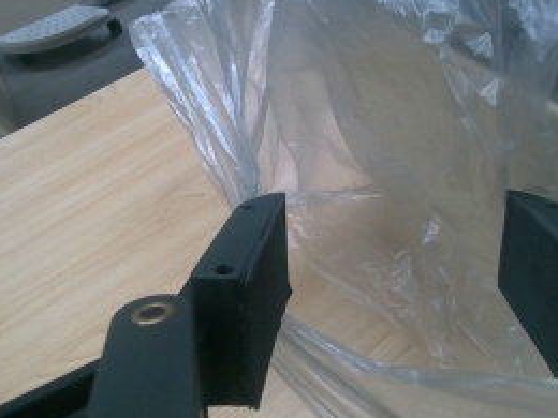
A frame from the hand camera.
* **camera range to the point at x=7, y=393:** 25 centimetres
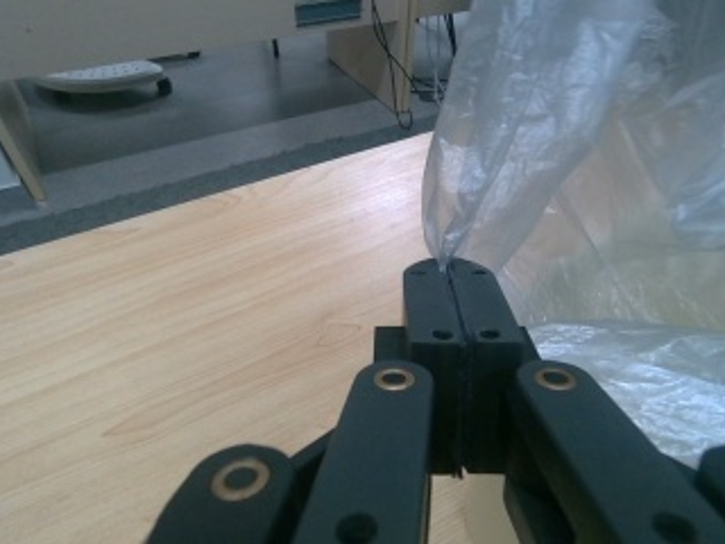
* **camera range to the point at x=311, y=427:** 27 centimetres
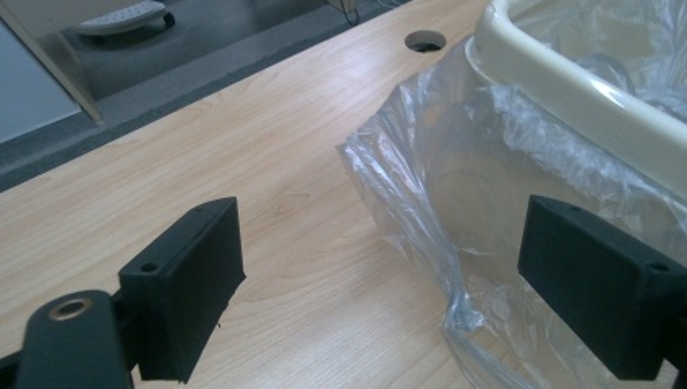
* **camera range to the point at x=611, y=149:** 11 centimetres
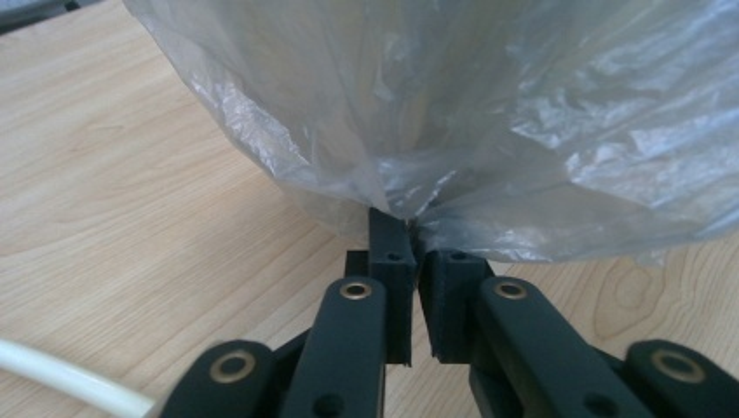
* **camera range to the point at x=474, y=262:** 8 centimetres
